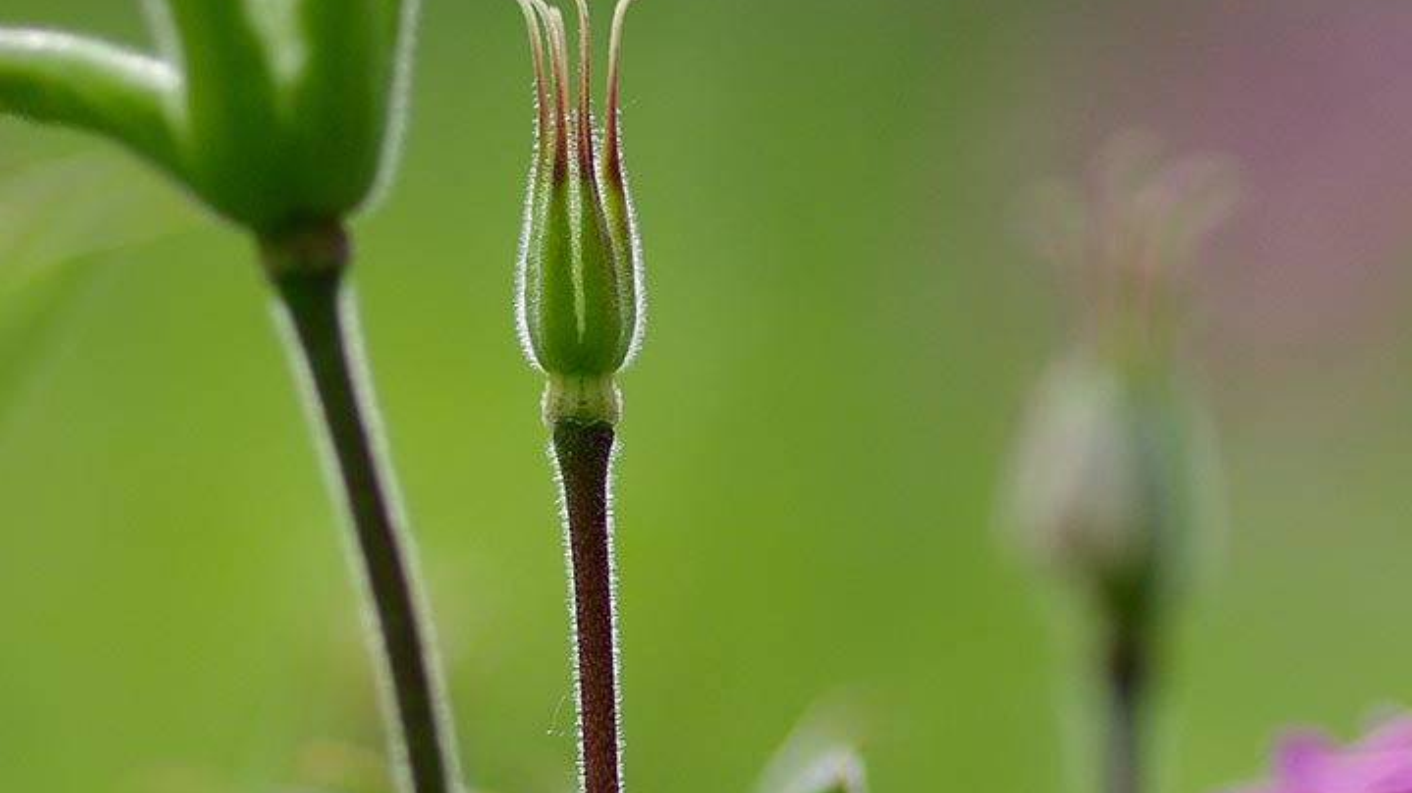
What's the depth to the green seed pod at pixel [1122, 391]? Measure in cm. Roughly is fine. From the viewpoint of this photo, the green seed pod at pixel [1122, 391] is 24 centimeters away.
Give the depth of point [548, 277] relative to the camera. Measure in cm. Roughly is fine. The distance between the lens and point [548, 277] is 17 centimeters.
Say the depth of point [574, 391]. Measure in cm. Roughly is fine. The scene depth at point [574, 391] is 17 centimeters.
